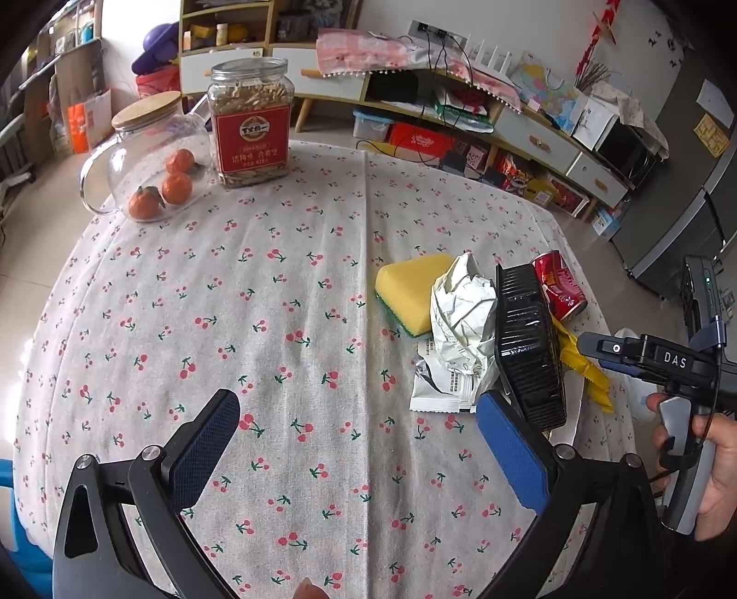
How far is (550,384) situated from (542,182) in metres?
1.34

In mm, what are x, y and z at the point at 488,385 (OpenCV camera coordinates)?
(82, 48, 164)

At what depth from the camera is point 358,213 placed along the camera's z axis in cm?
29.8

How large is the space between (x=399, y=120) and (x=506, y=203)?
864mm

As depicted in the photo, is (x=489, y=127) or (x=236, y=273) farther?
(x=489, y=127)

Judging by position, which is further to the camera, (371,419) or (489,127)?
(489,127)

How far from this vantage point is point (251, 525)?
134 mm

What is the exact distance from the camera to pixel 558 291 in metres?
0.28

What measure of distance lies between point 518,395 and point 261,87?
35.7 cm

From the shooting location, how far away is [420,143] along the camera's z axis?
42.03 inches

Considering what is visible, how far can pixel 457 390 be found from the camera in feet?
0.65

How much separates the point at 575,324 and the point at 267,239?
1.268 ft

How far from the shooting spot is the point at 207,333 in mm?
198

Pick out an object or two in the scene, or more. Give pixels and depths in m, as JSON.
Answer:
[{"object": "red label", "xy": [251, 122], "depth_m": 0.228}, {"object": "yellow sponge", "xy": [411, 286], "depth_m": 0.220}, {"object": "black tray", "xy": [529, 345], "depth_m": 0.143}, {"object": "cherry-print tablecloth", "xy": [277, 299], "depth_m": 0.225}, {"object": "crumpled silver wrapper", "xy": [461, 317], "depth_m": 0.169}]

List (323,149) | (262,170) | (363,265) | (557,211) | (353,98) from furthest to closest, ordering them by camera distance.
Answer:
(557,211), (353,98), (323,149), (262,170), (363,265)

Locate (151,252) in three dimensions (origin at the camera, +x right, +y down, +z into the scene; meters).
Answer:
(-0.208, -0.058, 0.222)

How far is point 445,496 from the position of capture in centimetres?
17.1

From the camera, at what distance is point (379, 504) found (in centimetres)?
15.8
